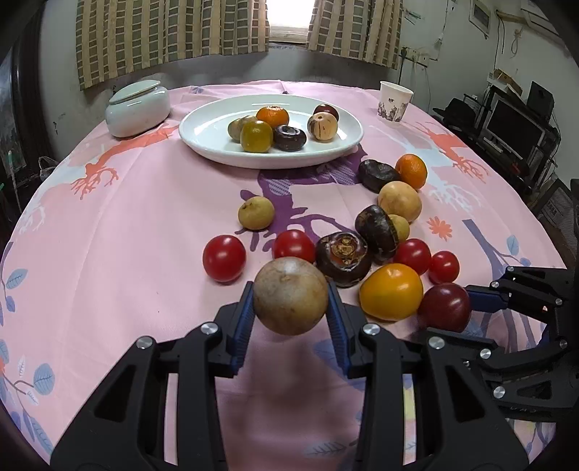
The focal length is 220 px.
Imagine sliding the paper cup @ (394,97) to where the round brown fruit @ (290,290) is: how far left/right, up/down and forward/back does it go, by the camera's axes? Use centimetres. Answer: left: 20.4cm, down: 28.4cm, back: 24.3cm
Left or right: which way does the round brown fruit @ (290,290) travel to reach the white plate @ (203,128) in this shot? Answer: left
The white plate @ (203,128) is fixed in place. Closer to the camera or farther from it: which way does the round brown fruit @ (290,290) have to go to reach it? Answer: farther
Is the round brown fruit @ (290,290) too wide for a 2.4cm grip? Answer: yes
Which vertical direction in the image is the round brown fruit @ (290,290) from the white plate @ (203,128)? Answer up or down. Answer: down
